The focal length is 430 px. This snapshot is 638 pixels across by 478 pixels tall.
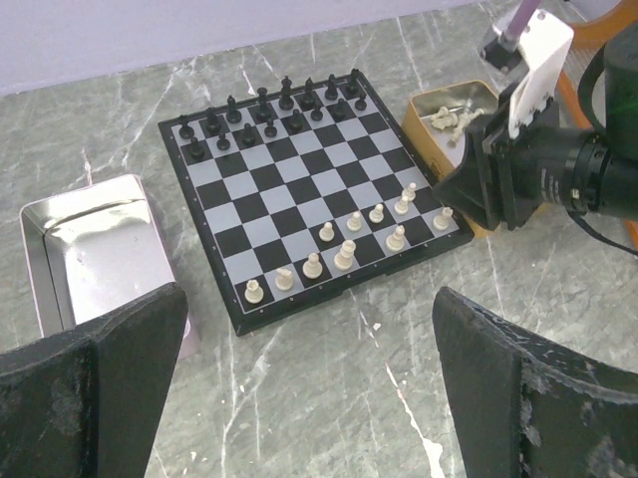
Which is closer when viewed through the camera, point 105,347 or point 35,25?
point 105,347

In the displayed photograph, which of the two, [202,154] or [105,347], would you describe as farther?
[202,154]

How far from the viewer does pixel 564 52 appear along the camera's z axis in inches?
11.12

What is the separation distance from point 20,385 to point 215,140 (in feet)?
1.568

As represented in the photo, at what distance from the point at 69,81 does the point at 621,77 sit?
0.612 meters

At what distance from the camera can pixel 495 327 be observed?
0.101 meters

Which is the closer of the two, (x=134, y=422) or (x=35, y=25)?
(x=134, y=422)

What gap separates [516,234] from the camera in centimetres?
50.7

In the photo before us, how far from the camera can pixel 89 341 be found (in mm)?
92

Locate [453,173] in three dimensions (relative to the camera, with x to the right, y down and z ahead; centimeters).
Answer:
(11.5, -5.6, 36.8)

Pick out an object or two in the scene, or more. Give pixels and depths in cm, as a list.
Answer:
- board (303, 179): 50.1 cm
- worktop (323, 398): 40.1 cm

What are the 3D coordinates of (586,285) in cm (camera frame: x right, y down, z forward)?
(30.5, 5.3, 48.1)

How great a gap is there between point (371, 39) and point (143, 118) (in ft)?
1.177

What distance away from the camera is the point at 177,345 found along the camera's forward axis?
14.3cm

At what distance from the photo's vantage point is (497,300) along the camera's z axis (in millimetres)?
464

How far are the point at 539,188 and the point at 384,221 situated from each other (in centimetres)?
19.1

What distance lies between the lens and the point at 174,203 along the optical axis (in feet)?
1.610

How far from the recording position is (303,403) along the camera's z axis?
1.304 feet
